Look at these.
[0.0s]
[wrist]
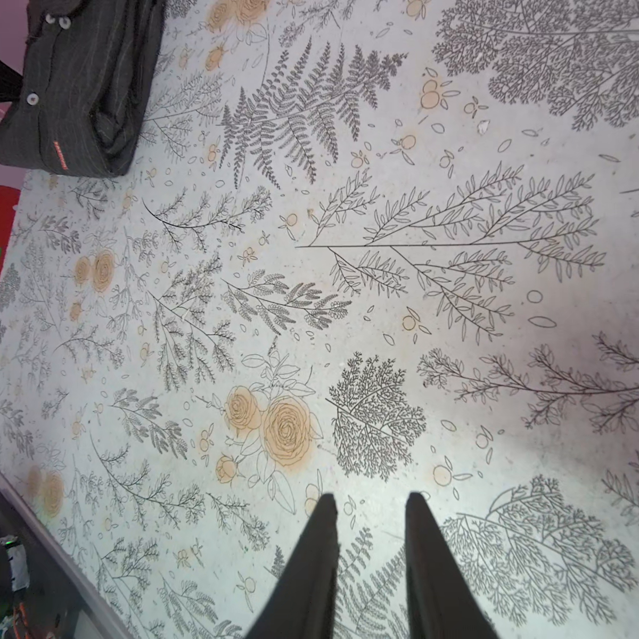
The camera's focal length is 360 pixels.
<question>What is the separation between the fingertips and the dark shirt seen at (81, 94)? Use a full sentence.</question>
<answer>Measured from the fingertips, the dark shirt seen at (81, 94) is 41.9 centimetres away.</answer>
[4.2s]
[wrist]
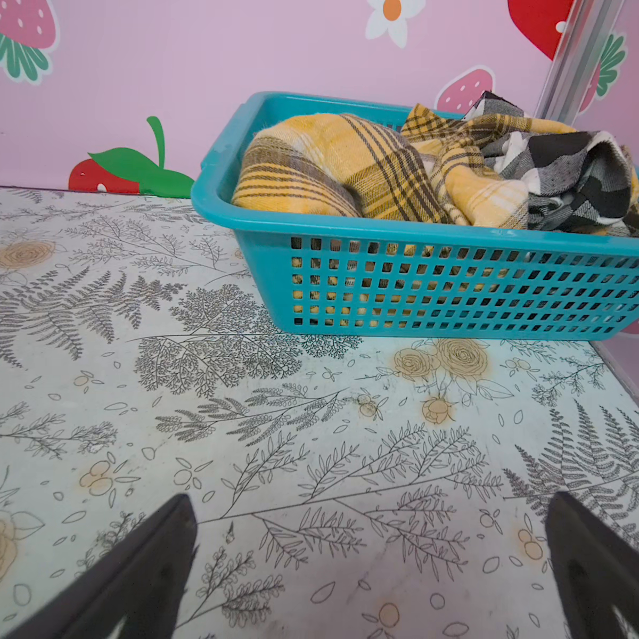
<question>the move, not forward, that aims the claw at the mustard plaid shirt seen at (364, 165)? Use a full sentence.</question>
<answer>The horizontal and vertical correction to target the mustard plaid shirt seen at (364, 165) is 0.1 centimetres to the left and 6.0 centimetres up.</answer>
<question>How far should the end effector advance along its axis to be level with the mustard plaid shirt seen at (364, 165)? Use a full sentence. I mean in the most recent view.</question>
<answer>The remaining forward travel before the fingers are even with the mustard plaid shirt seen at (364, 165) is 20.2 centimetres.</answer>
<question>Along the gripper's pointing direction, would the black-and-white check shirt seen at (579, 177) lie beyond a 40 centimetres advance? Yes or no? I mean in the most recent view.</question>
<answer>no</answer>
